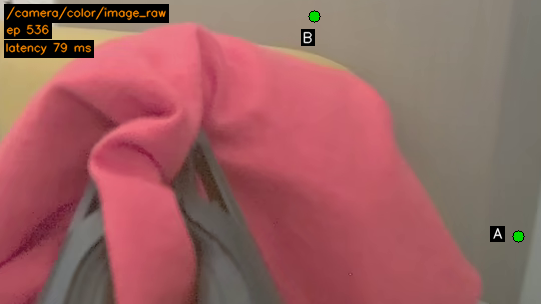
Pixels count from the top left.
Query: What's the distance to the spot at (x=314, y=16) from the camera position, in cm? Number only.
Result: 92.2
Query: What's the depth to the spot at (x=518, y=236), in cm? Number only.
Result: 93.1
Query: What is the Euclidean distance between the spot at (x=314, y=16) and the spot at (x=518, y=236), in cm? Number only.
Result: 50.2
